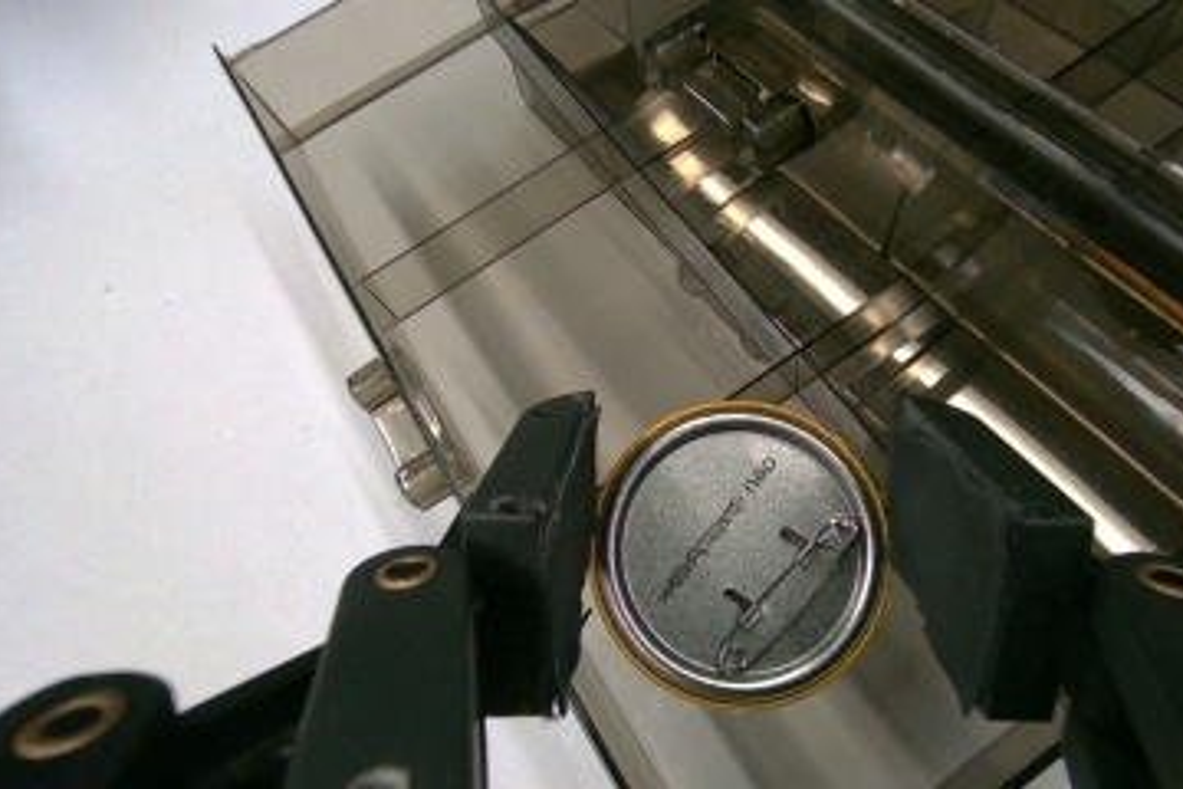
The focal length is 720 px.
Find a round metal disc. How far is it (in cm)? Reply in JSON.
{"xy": [741, 534], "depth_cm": 8.8}
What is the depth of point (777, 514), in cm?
8.9
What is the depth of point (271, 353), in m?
0.209
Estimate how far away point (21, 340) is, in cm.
21.9
